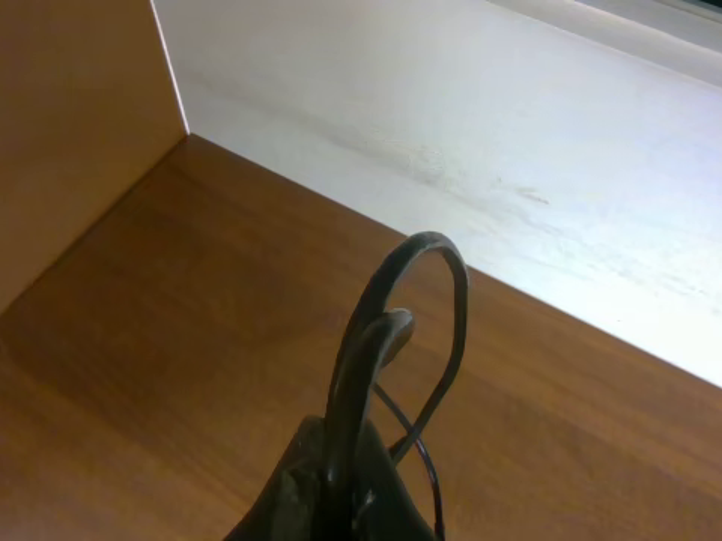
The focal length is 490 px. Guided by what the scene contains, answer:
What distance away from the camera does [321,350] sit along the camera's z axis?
2.063ft

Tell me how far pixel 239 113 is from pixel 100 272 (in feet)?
0.98

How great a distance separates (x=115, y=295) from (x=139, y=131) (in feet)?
0.80

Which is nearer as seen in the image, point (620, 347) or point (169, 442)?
point (169, 442)

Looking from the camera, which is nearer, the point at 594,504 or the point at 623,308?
the point at 594,504

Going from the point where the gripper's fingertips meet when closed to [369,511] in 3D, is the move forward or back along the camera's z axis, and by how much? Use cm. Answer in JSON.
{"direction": "back", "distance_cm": 3.4}

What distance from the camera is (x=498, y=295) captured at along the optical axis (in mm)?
701

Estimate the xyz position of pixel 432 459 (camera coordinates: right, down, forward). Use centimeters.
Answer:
(8.3, 22.1, 57.3)

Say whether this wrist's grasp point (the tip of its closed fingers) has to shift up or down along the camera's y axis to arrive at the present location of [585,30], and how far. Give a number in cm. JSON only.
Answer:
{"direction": "up", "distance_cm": 23.6}

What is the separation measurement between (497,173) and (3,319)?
2.090 ft

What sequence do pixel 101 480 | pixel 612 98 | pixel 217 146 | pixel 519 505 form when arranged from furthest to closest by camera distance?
pixel 217 146 → pixel 519 505 → pixel 101 480 → pixel 612 98

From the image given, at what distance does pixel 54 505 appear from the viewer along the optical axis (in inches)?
19.82

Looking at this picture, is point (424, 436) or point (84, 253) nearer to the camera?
point (424, 436)

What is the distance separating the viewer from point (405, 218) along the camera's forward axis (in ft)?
2.34

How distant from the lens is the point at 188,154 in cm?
77.9

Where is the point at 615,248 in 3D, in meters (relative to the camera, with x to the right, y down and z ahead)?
(0.296, -0.025, 0.573)

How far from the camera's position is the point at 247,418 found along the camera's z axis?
22.60 inches

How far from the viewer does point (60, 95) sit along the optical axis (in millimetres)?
562

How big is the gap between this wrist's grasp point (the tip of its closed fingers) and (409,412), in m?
0.53

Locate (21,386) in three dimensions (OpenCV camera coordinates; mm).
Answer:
(-402, 138, 562)

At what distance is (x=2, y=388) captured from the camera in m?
0.56

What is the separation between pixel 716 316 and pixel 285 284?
0.53 metres

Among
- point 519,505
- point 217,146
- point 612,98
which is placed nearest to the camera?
point 612,98

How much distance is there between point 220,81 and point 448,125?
33.9 cm

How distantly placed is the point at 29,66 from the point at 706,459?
0.91 metres

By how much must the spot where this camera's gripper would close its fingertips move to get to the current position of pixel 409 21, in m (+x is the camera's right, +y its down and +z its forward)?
(0.052, -0.280, 0.388)

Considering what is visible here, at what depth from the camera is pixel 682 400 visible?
2.121ft
